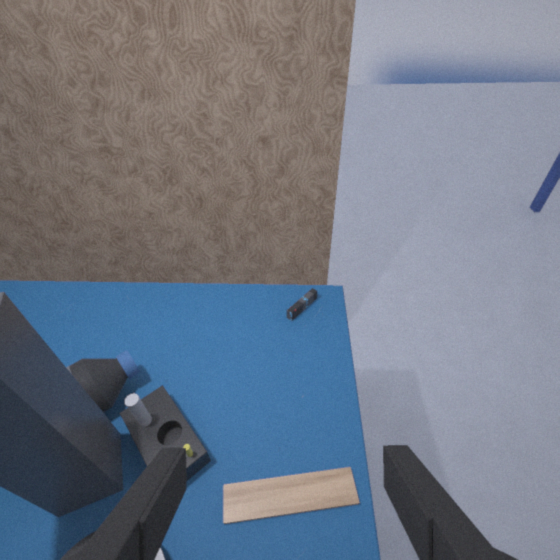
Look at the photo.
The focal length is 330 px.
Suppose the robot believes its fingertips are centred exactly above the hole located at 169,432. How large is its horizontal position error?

15.0 centimeters

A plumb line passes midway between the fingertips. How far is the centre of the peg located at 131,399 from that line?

18.0 centimeters

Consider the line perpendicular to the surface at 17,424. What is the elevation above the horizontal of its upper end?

0°

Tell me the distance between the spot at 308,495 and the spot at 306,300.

23.5 centimeters

